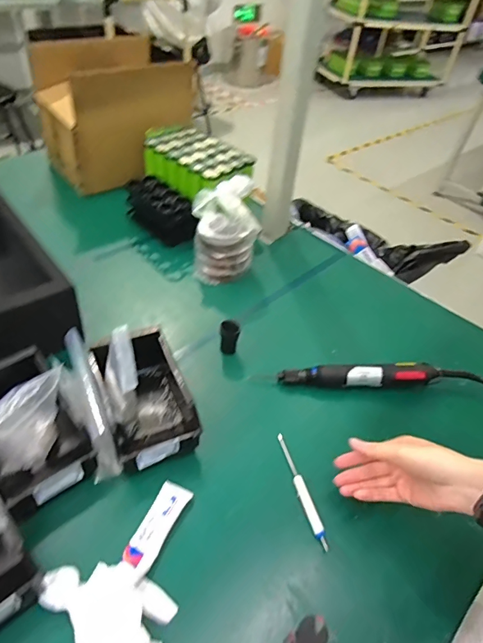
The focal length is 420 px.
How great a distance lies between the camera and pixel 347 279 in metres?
0.837

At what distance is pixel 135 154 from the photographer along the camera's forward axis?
1002 millimetres

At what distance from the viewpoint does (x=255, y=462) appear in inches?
21.68

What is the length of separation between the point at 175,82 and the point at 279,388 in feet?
2.508

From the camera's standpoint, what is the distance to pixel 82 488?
0.503m

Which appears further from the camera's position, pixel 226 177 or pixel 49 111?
pixel 49 111

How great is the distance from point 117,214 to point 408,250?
772mm

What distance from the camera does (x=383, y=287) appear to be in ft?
2.771

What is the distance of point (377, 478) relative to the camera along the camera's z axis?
0.507 metres

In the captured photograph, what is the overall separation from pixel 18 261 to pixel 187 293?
284 mm

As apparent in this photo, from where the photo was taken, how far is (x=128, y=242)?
864mm

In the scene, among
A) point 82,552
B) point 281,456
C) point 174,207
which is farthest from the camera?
point 174,207

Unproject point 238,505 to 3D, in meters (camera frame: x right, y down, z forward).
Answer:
(-0.004, 0.224, 0.513)

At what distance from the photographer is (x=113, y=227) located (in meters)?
0.889

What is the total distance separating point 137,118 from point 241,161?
28.0 cm

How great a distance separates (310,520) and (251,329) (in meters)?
0.323

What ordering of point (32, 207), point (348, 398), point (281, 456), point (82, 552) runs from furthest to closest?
point (32, 207)
point (348, 398)
point (281, 456)
point (82, 552)

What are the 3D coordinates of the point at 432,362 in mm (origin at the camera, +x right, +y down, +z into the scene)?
(331, 71, 733)

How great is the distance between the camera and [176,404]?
0.598 meters

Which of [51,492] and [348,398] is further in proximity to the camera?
[348,398]

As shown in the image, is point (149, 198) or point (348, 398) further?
point (149, 198)

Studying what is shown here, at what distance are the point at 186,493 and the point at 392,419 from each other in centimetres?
32.1

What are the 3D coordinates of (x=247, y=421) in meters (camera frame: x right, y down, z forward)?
(0.009, 0.139, 0.591)
